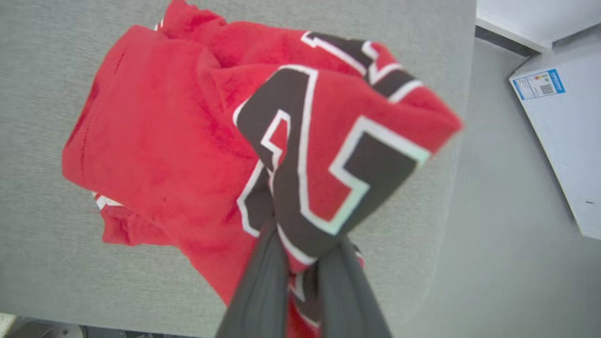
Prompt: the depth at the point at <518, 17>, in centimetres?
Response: Roughly 53 centimetres

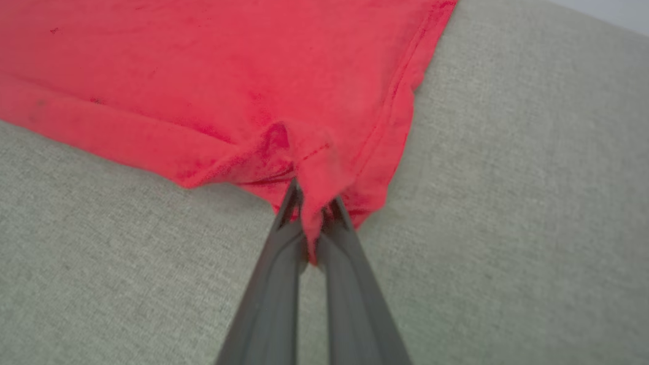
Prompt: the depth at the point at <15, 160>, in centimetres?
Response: Roughly 15 centimetres

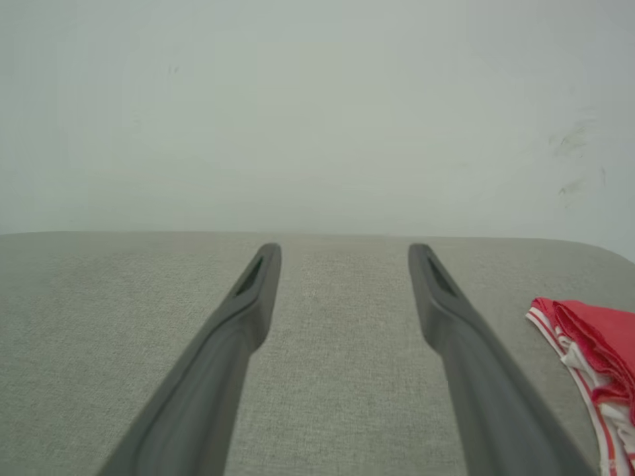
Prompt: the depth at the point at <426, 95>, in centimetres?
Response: Roughly 55 centimetres

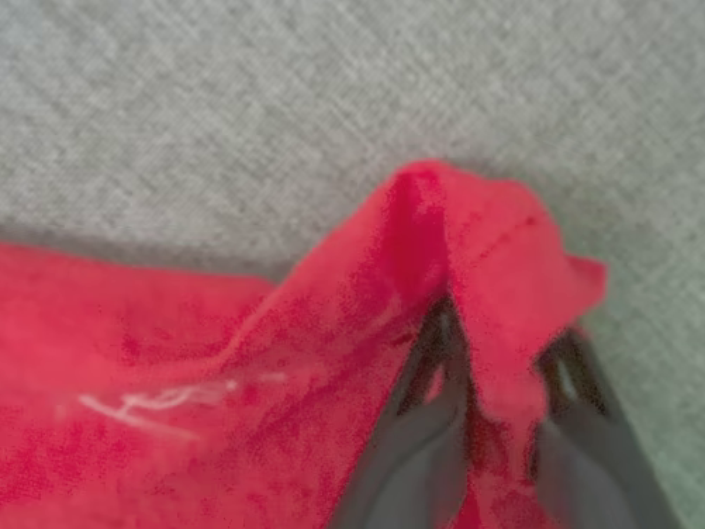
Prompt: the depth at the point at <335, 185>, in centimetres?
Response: Roughly 9 centimetres

